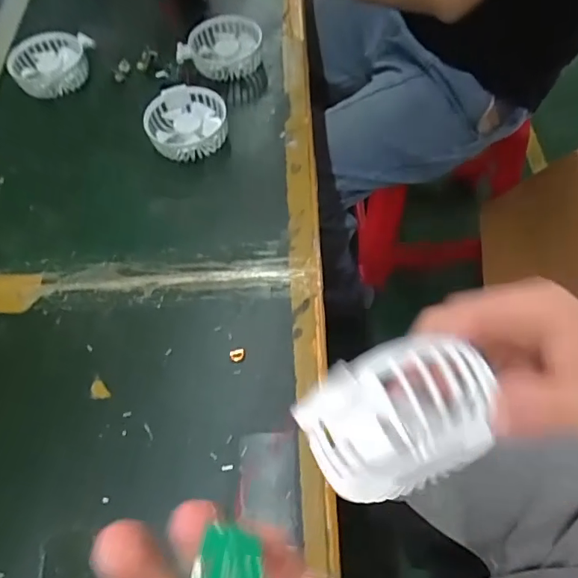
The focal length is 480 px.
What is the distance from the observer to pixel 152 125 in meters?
0.560

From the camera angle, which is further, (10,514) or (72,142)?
(72,142)

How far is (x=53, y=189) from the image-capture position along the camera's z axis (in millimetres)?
546

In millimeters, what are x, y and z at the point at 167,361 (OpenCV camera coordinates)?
(-107, 64, 434)

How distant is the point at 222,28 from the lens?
0.633 metres

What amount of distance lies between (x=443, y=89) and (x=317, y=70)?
0.262 m

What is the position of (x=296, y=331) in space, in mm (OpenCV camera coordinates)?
(7, 38, 441)

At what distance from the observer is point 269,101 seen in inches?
23.36

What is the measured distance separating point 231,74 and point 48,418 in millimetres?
438

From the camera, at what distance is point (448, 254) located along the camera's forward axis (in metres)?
1.153

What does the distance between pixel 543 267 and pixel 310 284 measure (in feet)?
2.396

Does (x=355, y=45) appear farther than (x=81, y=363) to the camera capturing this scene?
Yes

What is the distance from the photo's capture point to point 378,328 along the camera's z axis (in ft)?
3.875

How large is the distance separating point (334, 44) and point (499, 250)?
0.503 m

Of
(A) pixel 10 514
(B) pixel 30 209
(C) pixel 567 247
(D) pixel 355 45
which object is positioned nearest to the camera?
(A) pixel 10 514

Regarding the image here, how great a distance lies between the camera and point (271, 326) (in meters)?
0.446

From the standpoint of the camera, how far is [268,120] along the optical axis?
1.904 feet

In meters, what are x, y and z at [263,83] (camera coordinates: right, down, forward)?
(-0.030, -0.256, 0.612)

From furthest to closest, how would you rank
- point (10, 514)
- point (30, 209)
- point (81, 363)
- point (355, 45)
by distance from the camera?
point (355, 45) → point (30, 209) → point (81, 363) → point (10, 514)

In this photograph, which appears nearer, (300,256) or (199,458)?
(199,458)

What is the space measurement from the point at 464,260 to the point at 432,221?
0.660 ft

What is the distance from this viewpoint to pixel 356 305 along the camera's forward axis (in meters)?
1.138

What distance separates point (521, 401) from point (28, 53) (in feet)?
2.308
